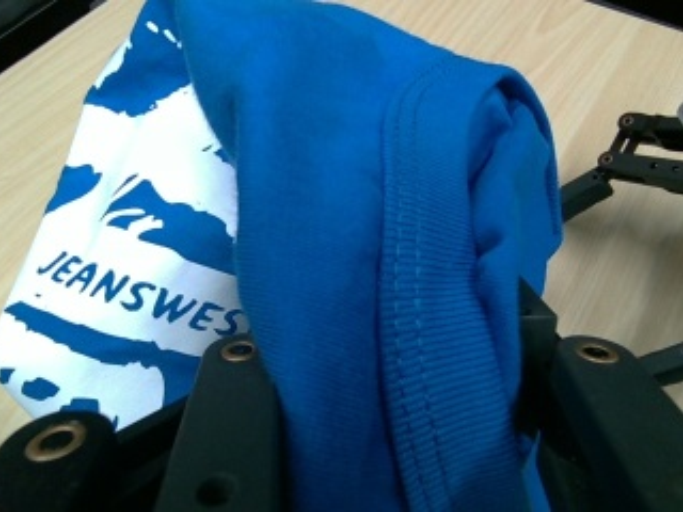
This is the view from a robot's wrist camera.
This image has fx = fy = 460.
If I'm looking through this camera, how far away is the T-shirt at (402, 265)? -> Roughly 69mm.
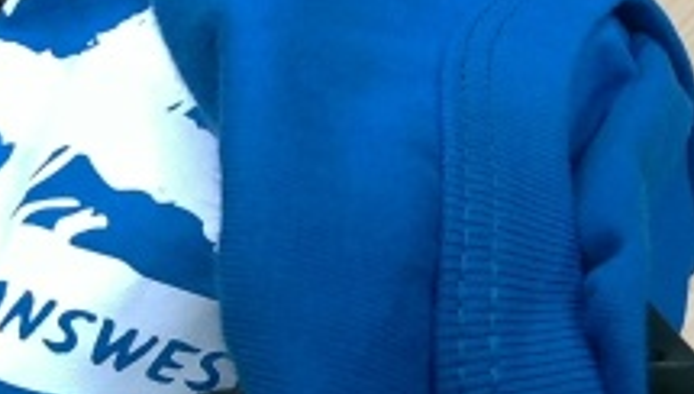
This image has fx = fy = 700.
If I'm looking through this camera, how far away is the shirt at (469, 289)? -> Roughly 70mm.
